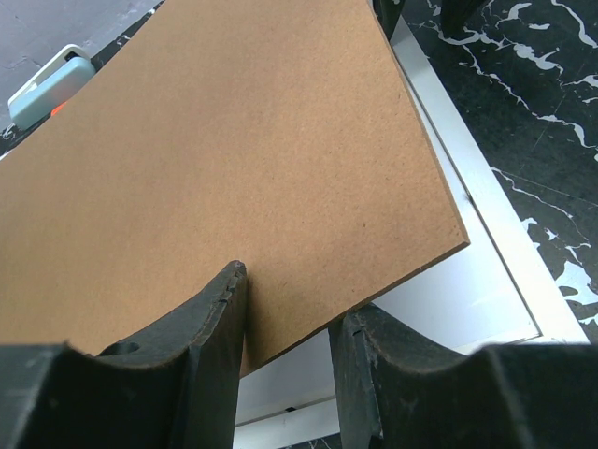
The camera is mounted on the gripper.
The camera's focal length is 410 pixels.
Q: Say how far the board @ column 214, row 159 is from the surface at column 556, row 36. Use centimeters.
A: roughly 21.7 cm
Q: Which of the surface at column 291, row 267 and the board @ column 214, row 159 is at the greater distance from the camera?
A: the board @ column 214, row 159
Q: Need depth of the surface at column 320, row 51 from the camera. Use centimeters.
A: roughly 17.3 cm
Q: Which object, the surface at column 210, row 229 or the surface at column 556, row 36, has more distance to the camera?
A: the surface at column 556, row 36
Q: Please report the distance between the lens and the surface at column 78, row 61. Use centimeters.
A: roughly 41.7 cm
